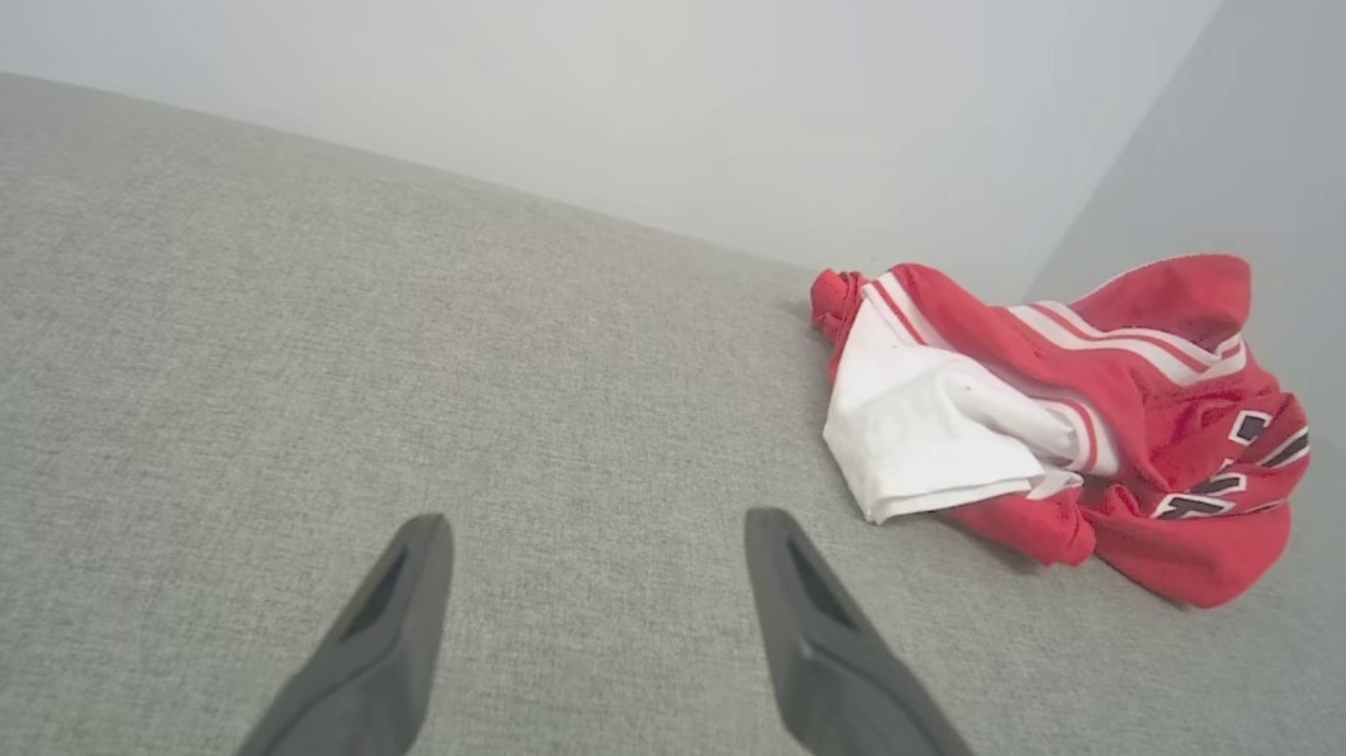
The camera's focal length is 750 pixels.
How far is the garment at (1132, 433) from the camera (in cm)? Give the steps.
True size: about 17.5 cm
Edge pixels: (827, 443), (1305, 428)
Size in pixels = sqrt((1305 - 827)^2 + (443 - 428)^2) = 478 px
Distance = focal length * true size / size in pixels = 750 * 17.5 / 478 = 27.5 cm
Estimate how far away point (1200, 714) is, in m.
0.250
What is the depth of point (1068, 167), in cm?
66.1
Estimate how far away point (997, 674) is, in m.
0.236
